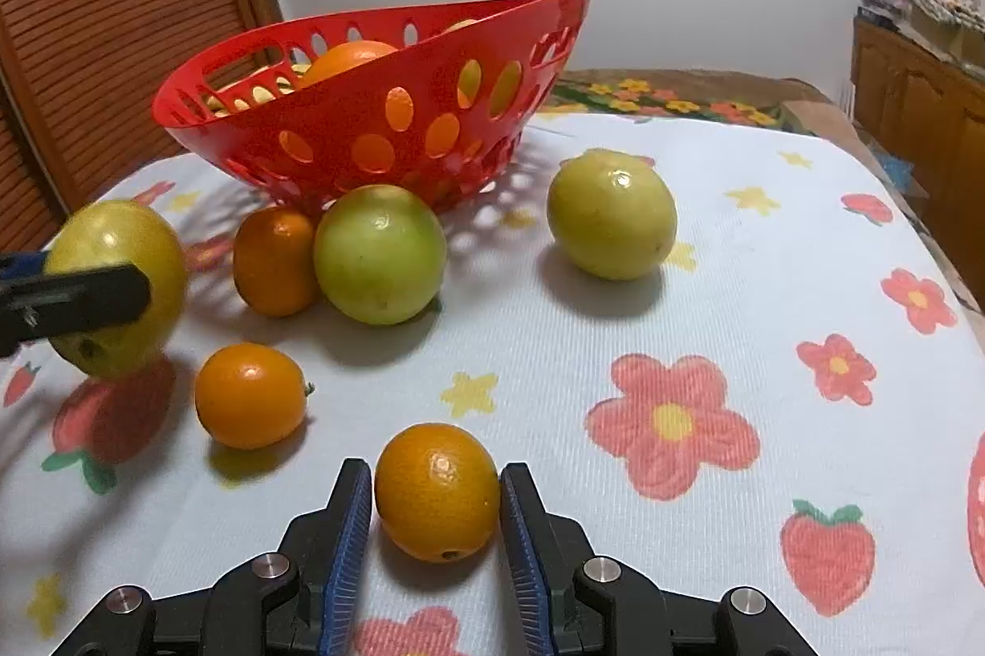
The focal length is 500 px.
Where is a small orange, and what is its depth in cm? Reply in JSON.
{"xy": [439, 493], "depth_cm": 10.8}
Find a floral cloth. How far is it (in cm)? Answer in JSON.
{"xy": [728, 337], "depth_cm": 15.5}
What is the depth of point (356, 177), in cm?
19.2
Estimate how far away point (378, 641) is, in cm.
10.9
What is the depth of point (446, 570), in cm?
12.1
